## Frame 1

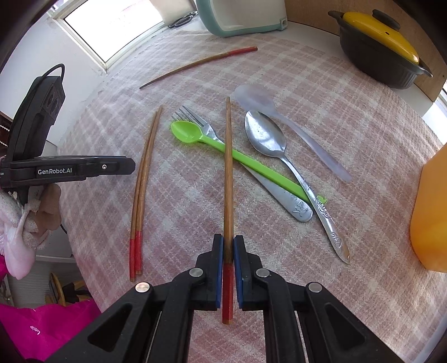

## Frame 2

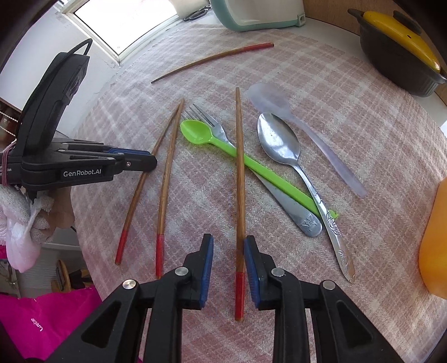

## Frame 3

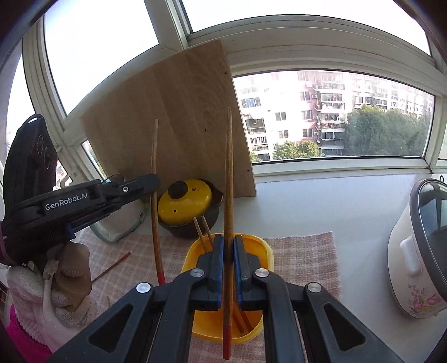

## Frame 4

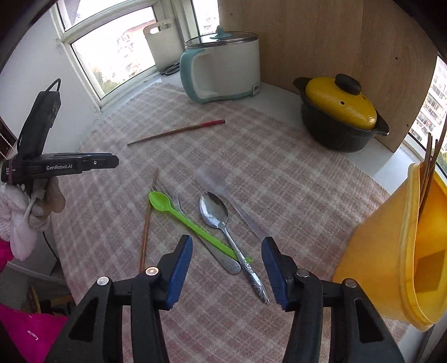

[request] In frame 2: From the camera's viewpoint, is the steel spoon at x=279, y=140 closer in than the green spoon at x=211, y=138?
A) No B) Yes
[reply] B
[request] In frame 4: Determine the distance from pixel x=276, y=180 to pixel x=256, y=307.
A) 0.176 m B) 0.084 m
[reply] A
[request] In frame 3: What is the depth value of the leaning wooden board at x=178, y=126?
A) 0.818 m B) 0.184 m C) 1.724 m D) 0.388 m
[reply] D
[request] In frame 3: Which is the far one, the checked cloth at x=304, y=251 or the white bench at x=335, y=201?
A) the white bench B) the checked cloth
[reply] A
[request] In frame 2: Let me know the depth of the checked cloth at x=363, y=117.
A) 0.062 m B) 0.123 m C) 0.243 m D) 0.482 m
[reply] B
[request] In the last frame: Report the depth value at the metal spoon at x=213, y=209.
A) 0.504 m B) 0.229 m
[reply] B
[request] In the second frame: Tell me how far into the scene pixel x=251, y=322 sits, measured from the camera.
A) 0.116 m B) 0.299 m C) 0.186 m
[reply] A
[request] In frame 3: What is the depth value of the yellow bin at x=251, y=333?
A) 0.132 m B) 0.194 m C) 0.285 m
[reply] A
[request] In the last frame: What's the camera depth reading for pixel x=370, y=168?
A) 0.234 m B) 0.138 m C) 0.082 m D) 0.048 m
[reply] A
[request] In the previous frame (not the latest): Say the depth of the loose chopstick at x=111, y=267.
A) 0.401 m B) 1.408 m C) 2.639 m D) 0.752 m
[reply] A
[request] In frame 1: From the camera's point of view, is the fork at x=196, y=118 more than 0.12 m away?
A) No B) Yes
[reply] B
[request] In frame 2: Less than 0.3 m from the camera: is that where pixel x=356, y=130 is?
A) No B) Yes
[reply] B
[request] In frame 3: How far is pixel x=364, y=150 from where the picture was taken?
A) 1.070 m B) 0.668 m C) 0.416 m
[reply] C
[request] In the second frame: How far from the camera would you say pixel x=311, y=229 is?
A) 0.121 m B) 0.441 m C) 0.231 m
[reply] A
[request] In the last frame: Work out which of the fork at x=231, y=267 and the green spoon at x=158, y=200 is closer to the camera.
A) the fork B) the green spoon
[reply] A
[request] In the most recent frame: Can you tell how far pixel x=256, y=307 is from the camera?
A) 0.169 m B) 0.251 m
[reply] A
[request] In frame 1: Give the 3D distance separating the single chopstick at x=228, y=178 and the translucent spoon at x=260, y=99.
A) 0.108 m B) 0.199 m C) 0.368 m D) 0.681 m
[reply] A
